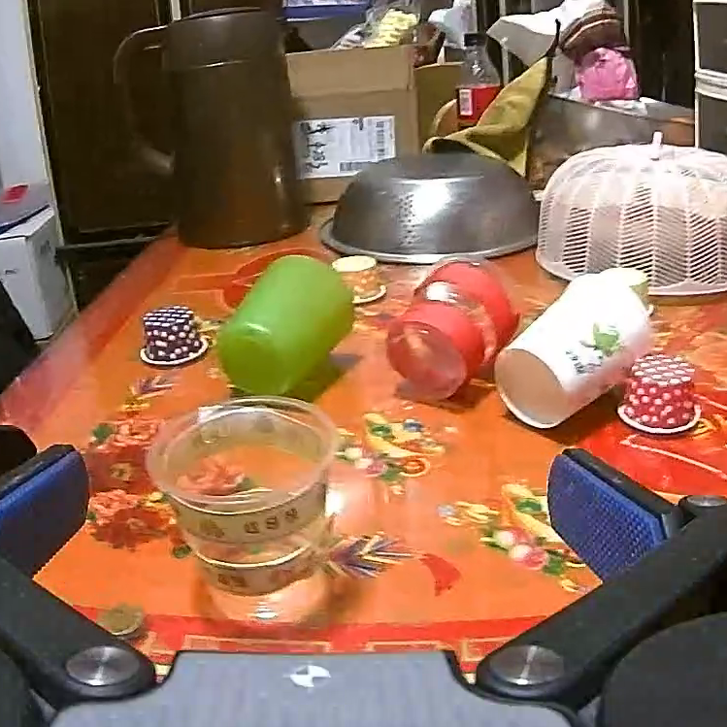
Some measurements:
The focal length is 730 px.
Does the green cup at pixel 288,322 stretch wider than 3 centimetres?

yes

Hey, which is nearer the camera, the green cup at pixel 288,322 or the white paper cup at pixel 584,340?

Looking at the green cup at pixel 288,322 and the white paper cup at pixel 584,340, the camera sits closer to the white paper cup.

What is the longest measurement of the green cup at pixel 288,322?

In real life, the green cup at pixel 288,322 is about 10.0 centimetres long.

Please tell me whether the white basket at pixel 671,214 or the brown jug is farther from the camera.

Between the white basket at pixel 671,214 and the brown jug, the one lying at greater depth is the brown jug.

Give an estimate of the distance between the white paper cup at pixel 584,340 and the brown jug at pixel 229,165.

The real-world distance between the white paper cup at pixel 584,340 and the brown jug at pixel 229,165 is approximately 48.5 centimetres.

